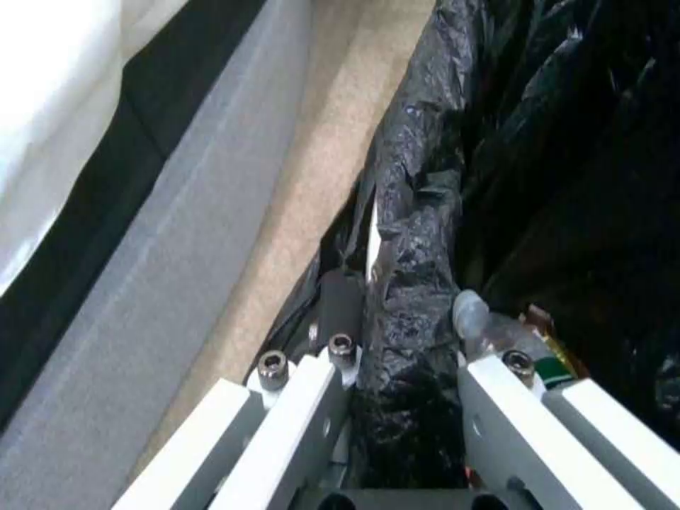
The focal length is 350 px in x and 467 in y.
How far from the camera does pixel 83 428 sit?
0.365m

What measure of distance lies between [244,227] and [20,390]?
30.4cm

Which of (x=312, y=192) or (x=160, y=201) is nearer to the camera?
(x=160, y=201)

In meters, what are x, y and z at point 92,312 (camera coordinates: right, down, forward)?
(-0.257, 0.043, 0.352)

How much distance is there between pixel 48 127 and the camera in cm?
23.9

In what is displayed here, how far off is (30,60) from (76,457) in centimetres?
30.6

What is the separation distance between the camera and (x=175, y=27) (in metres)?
0.396

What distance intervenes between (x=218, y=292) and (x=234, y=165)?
14.5cm

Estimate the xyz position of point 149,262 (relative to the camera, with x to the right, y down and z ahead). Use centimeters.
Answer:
(-22.1, 0.5, 39.5)

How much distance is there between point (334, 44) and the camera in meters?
0.804

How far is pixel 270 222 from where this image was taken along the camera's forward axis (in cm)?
60.4

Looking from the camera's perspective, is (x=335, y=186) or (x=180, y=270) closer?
(x=180, y=270)

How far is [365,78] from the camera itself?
2.409 ft

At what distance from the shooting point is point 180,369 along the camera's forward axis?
0.483 m

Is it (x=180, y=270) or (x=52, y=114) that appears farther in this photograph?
(x=180, y=270)

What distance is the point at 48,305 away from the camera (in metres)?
0.315

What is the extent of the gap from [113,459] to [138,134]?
293mm
